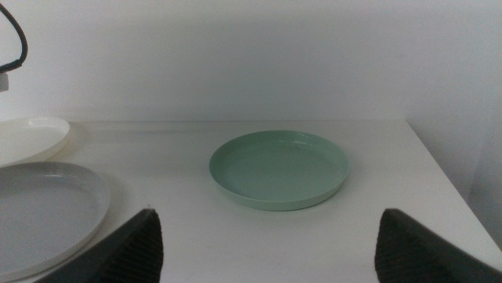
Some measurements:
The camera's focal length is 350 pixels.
The green bowl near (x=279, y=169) lies ahead of the gripper tips, along the gripper axis, by 0.351m.
To line up with the green bowl, the gripper must shift right.
